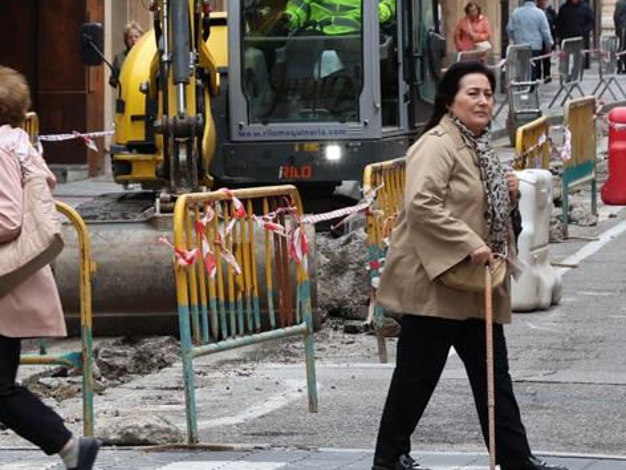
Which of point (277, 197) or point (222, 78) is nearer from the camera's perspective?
point (277, 197)

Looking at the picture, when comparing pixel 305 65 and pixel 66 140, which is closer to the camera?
pixel 305 65

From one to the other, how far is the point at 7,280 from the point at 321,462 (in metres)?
1.96

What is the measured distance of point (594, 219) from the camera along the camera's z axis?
25306mm

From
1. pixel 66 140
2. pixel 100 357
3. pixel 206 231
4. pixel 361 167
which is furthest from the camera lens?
pixel 66 140

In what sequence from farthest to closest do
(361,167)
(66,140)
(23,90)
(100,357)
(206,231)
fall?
(66,140)
(361,167)
(100,357)
(206,231)
(23,90)

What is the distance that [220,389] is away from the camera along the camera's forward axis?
46.9 ft

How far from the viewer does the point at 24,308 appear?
10100 mm

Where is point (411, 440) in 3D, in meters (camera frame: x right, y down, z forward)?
(0.41, 0.85, 12.11)

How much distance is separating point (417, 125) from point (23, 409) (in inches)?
584

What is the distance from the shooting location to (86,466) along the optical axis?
10.1 metres

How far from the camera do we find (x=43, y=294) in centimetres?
1017

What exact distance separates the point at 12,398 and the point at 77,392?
371 centimetres

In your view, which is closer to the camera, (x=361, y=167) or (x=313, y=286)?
(x=313, y=286)

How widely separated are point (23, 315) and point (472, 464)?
2243 millimetres

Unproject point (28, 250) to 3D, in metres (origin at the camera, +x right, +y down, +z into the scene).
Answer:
(-0.99, 0.05, 10.05)

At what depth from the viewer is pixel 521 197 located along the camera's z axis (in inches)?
741

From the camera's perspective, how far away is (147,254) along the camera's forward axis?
623 inches

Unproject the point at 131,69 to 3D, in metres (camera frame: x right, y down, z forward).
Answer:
(-1.55, -1.42, 24.89)

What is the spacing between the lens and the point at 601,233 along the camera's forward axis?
79.4 ft

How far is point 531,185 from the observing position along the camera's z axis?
18.9 m

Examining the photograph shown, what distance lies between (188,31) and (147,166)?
251 cm

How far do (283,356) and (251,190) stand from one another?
9.18 feet
